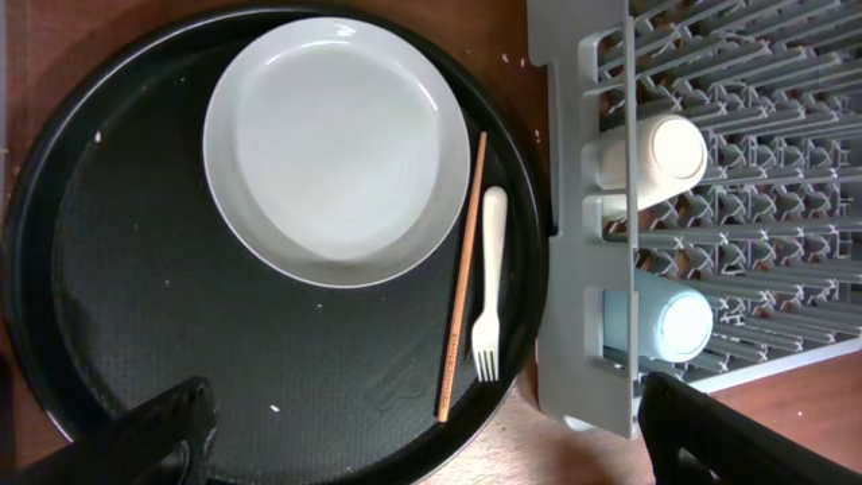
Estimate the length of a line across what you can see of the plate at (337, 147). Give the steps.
Real span: about 18.5 cm
Edges: (204, 152), (469, 152)
Apparent span = 469 - 204 = 265 px
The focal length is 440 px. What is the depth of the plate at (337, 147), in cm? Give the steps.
Distance from the camera = focal length * real span / apparent span = 440 * 18.5 / 265 = 30.7 cm
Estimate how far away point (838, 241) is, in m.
0.542
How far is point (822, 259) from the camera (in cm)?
53.3
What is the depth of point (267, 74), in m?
0.298
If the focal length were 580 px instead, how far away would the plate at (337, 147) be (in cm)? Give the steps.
Distance from the camera = focal length * real span / apparent span = 580 * 18.5 / 265 = 40.5 cm
